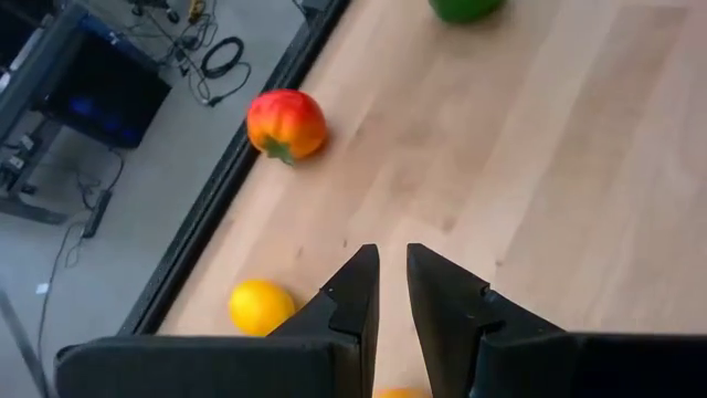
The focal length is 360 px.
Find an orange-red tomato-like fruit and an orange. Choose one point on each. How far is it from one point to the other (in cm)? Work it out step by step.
Orange-red tomato-like fruit: pixel (285, 121), depth ~ 35.4 cm
Orange: pixel (261, 304), depth ~ 31.3 cm
Difference in the image plane ~ 17.1 cm
Depth difference = 35.4 - 31.3 = 4.1 cm
Distance = sqrt(difference in the image plane**2 + depth difference**2) = sqrt(17.1**2 + 4.1**2) = 17.6 cm
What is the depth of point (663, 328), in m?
0.228
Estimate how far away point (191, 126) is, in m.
1.968
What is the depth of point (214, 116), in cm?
191.0
